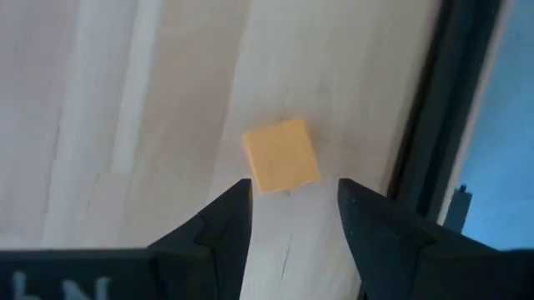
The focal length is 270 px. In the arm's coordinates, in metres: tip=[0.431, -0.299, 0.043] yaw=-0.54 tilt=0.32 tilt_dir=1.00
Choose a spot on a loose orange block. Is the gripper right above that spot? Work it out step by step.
Loose orange block: at (280, 156)
Going straight down, the gripper lands at: (287, 188)
Gap right in the picture ≈ -0.003 m
Gap up in the picture ≈ 0.015 m
Picture right, in the arm's axes = (cos(yaw), sin(yaw)) = (cos(-0.54), sin(-0.54)) = (0.858, -0.514)
Picture up, in the arm's axes = (-sin(yaw), cos(yaw)) = (0.514, 0.858)
Move = gap right × picture right + gap up × picture up = -0.003 × (0.858, -0.514) + 0.015 × (0.514, 0.858) = (0.005, 0.014) m
Goal = tip + move = (0.431, -0.299) + (0.005, 0.014) = (0.436, -0.285) m
Distance to move = √(0.005² + 0.014²) = 0.015 m
Lined up (within 0.02 m)? 0.015 < 0.02, so yes
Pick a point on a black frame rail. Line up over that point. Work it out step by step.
Black frame rail: at (424, 125)
Going straight down, the gripper lands at: (287, 188)
Gap right in the picture ≈ 0.074 m
Gap up in the picture ≈ 0.030 m
Picture right, in the arm's axes = (cos(yaw), sin(yaw)) = (cos(-0.54), sin(-0.54)) = (0.858, -0.514)
Picture up, in the arm's axes = (-sin(yaw), cos(yaw)) = (0.514, 0.858)
Move = gap right × picture right + gap up × picture up = 0.074 × (0.858, -0.514) + 0.030 × (0.514, 0.858) = (0.079, -0.012) m
Goal = tip + move = (0.431, -0.299) + (0.079, -0.012) = (0.510, -0.311) m
Distance to move = √(0.079² + (-0.012)²) = 0.080 m
Lined up before moving (within 0.02 m)? 0.080 ≥ 0.02, so no
